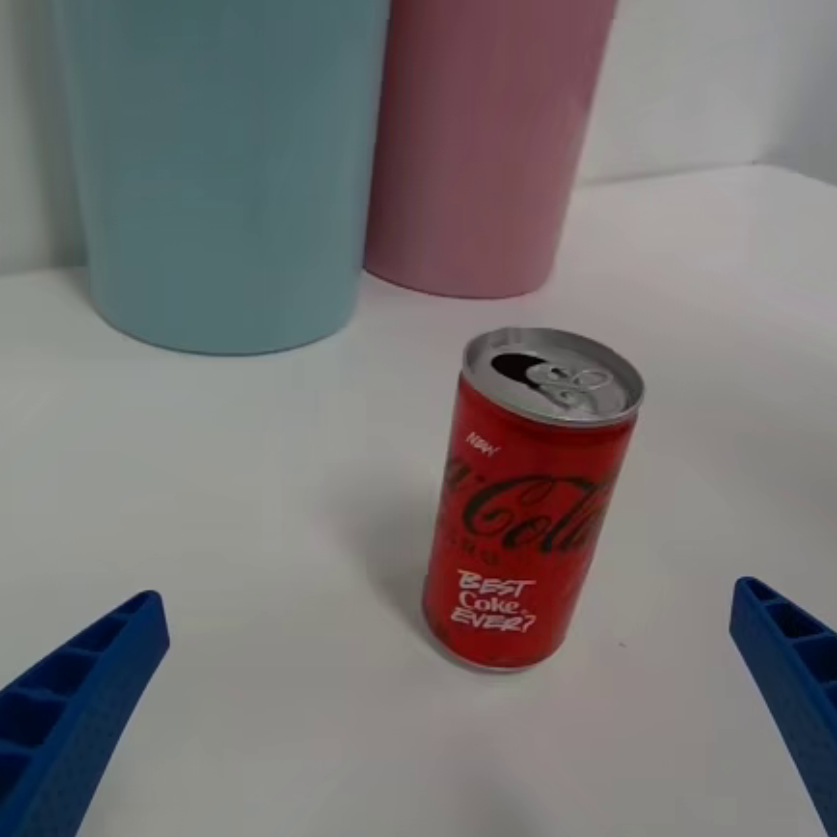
[request] In the real world, how long is the small red aluminum can at (527, 506) in inches? Number only.
[reply] 4.4
[request] How far does the light blue bin at (203, 93) sit from the pink bin at (492, 93) in inches? Number only.
[reply] 6.5
[request] Width across the small red aluminum can at (527, 506), please. Give it in inches. Number only.
[reply] 1.9
